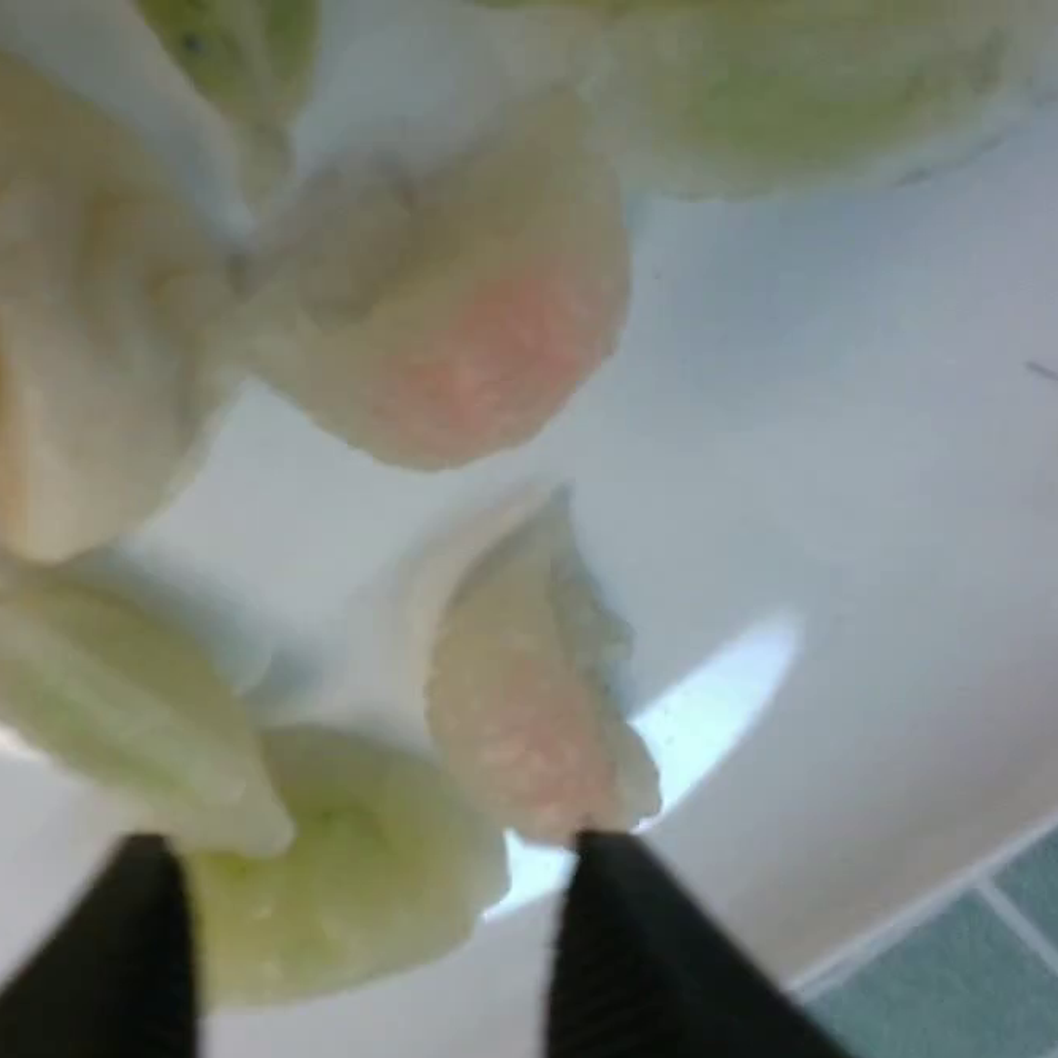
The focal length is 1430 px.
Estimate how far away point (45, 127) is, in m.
0.121
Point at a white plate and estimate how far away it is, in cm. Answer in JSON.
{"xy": [919, 524], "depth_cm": 16.9}
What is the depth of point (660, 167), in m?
0.134
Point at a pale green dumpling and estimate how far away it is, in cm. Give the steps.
Position in the image: (348, 874)
Edges: (320, 725), (364, 984)
Apparent size = sqrt((364 - 320)**2 + (984 - 725)**2) = 263 px
True size ~ 3.4 cm
Distance = focal length * true size / apparent size = 1430 * 3.4 / 263 = 18.5 cm
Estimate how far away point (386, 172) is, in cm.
13.5
